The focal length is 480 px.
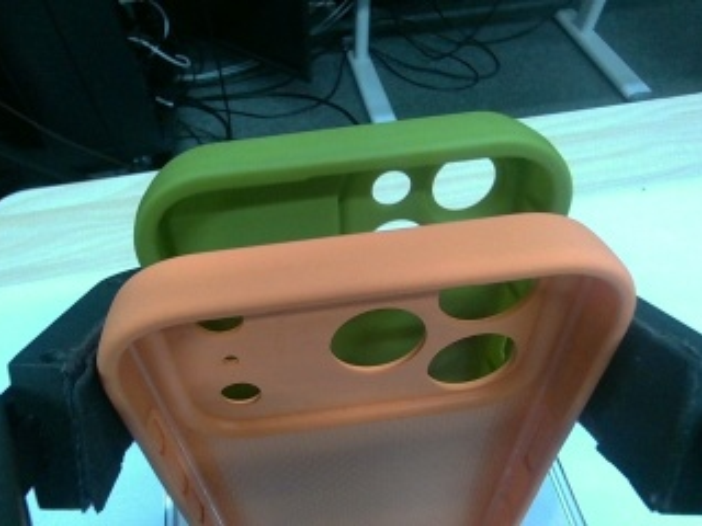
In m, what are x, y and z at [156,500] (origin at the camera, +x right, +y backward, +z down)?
(-0.078, -0.183, 0.095)

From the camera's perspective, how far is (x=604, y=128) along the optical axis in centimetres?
35.6

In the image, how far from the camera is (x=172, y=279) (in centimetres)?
6.2

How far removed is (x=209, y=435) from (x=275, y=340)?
27 millimetres

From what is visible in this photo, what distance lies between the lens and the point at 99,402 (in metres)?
0.067

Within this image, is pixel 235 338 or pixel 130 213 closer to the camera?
pixel 235 338

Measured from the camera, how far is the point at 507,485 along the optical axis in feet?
0.350

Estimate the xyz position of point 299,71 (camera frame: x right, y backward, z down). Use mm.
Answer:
(-152, -1377, -559)

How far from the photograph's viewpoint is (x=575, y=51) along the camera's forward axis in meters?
1.654

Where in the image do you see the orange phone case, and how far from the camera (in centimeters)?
[371,362], 8.4 centimeters

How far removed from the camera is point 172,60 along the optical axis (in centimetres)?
131.6

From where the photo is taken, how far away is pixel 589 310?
7.4cm

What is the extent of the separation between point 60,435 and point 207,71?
67.42 inches

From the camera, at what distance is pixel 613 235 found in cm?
26.7

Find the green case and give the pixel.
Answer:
(284,198)

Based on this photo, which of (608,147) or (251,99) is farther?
(251,99)

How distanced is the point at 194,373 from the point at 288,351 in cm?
1.6

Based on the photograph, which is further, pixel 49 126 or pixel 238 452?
pixel 49 126

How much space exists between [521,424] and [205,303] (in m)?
0.066
